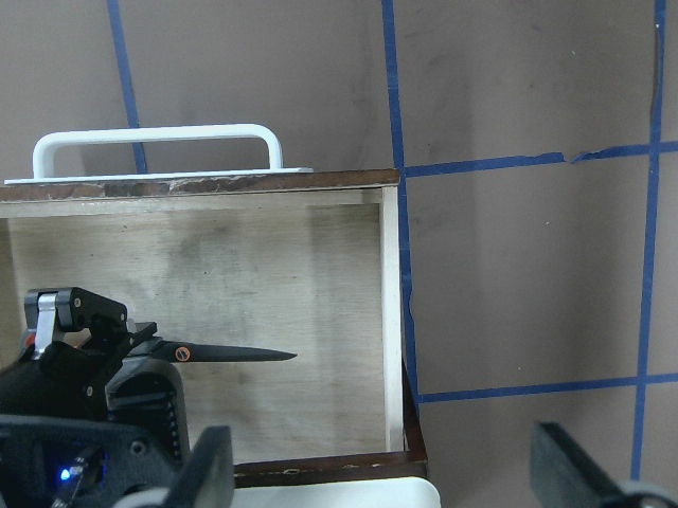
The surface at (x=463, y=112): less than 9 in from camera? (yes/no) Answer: no
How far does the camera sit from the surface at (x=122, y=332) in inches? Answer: 12.2 in
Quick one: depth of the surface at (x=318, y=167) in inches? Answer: 18.5 in
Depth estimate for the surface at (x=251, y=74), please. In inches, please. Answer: 17.8 in
